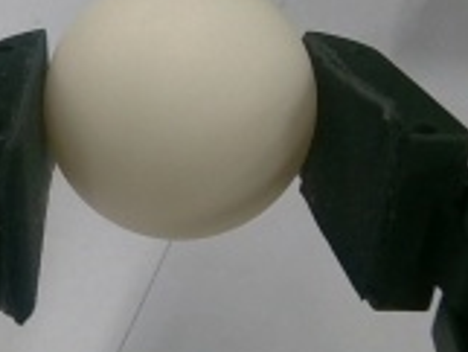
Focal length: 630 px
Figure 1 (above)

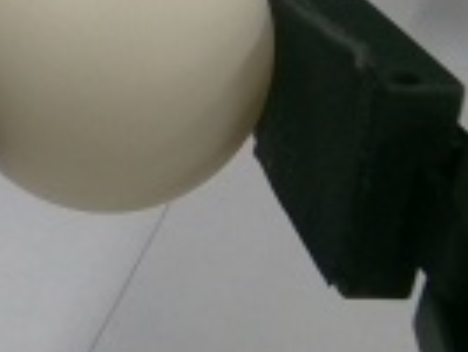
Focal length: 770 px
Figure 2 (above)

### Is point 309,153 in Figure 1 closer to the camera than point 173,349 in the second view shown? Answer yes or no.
Yes

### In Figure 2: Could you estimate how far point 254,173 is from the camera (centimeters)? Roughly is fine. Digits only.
26

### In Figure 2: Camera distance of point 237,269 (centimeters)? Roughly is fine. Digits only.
24

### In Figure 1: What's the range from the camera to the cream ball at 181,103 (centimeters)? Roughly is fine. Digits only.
8

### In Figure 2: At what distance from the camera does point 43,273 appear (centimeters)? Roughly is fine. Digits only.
22

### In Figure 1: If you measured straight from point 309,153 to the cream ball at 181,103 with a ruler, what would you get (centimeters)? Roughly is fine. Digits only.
3

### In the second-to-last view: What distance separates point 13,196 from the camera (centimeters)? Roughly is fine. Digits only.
8

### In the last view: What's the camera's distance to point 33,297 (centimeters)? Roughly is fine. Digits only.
21

